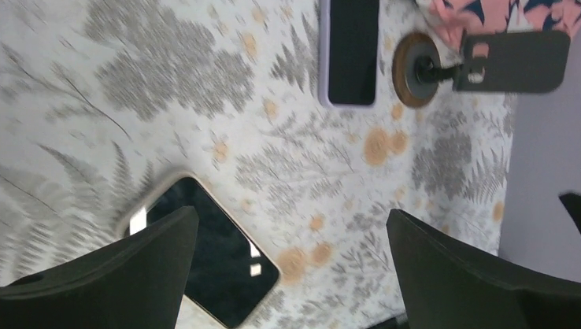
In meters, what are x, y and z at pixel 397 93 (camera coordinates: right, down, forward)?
(0.131, -0.087, 0.412)

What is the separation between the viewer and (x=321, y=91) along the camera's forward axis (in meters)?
0.339

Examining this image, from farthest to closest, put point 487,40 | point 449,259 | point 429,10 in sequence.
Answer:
point 429,10, point 487,40, point 449,259

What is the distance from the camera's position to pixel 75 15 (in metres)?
0.226

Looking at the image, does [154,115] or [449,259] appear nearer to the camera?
[449,259]

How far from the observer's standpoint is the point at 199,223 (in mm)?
277

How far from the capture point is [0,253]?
0.216m

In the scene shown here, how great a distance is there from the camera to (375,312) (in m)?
0.439

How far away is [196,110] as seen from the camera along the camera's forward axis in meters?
0.278

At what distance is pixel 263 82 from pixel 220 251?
0.506 ft

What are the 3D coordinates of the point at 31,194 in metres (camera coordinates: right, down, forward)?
(-0.169, 0.020, 0.222)

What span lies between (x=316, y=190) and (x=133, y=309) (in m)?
0.276

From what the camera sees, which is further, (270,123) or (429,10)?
(429,10)

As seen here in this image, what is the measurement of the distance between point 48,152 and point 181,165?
0.088 m

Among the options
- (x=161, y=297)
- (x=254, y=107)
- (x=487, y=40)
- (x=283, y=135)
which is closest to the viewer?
(x=161, y=297)

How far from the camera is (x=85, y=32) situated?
230mm

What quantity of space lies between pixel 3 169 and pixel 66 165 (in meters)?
0.033

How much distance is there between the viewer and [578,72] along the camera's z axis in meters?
0.592

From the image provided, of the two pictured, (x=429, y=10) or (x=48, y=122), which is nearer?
(x=48, y=122)

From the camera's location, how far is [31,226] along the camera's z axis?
0.224 metres

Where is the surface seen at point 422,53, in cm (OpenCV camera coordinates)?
(16.4, -13.8, 41.9)

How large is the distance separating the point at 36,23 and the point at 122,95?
0.204 feet

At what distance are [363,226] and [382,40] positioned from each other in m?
0.219
